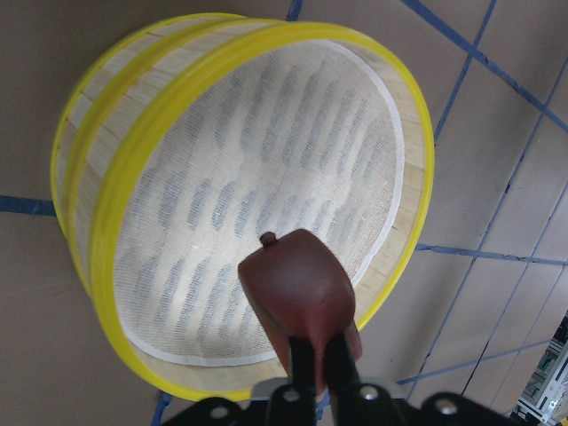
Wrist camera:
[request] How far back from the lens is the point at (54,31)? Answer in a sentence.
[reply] Seen from the camera, the point at (54,31) lies at a depth of 22.9cm.
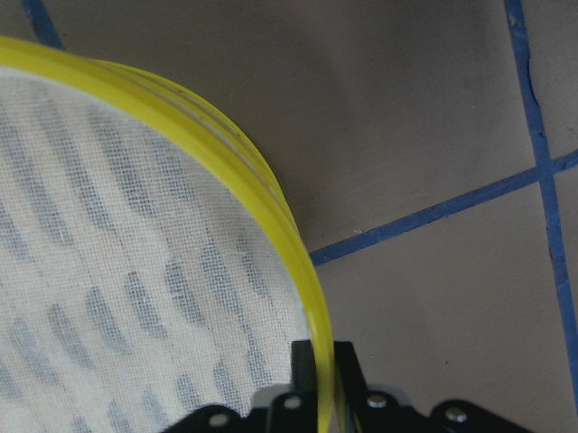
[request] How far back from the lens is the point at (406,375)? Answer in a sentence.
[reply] Seen from the camera, the point at (406,375) lies at a depth of 29.2cm.
